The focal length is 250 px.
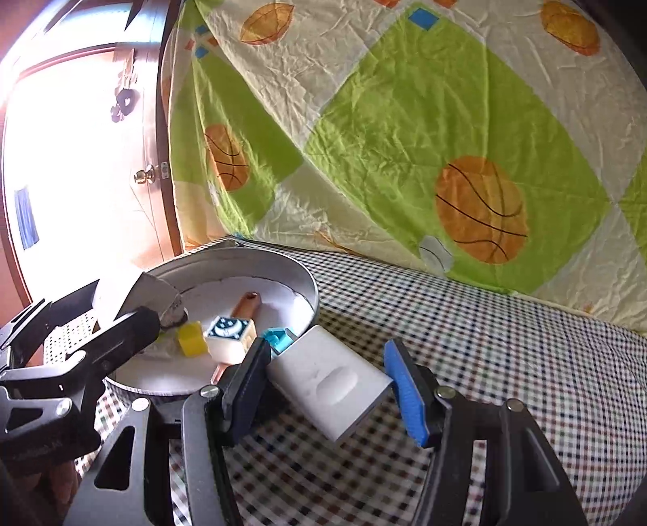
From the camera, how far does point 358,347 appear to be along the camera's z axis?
0.263 meters

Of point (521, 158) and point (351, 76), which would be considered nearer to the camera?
point (521, 158)

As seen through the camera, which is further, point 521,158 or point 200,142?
point 200,142

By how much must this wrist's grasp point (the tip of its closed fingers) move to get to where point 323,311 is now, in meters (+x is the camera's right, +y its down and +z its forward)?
(-0.005, 0.007, 0.194)

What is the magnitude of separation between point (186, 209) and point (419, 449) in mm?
724

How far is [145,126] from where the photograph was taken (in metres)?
0.529

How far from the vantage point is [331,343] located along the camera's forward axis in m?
0.111

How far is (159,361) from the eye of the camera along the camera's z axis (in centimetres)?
22.3

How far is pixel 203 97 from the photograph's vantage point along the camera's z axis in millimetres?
418

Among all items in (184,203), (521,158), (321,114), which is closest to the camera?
(521,158)

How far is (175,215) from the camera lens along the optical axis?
65.4 centimetres

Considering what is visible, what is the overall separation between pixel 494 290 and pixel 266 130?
514 millimetres

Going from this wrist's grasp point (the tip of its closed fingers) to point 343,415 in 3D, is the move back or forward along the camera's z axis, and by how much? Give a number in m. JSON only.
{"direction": "back", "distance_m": 0.043}

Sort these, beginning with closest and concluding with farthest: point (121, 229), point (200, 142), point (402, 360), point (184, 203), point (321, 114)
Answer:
1. point (402, 360)
2. point (321, 114)
3. point (200, 142)
4. point (184, 203)
5. point (121, 229)

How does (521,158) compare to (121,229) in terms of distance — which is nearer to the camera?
(521,158)

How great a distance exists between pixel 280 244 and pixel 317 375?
43.4 centimetres

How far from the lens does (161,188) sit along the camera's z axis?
0.597 meters

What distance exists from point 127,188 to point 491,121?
3.879 ft

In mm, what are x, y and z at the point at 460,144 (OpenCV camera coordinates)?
(183, -183, 268)

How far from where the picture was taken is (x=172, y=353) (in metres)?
0.232

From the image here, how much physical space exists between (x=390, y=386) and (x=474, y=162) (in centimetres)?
32.2

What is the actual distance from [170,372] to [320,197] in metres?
0.369

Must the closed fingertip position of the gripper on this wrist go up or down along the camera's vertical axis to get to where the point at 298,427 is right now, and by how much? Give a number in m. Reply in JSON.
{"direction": "down", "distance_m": 0.085}

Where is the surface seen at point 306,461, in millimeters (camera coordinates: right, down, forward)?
(-15, 137, 149)

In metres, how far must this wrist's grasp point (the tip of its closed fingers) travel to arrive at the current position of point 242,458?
0.124

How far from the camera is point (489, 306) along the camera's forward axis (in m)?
0.313

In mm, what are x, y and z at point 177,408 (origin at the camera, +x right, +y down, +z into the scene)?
(-52, 45, 66)
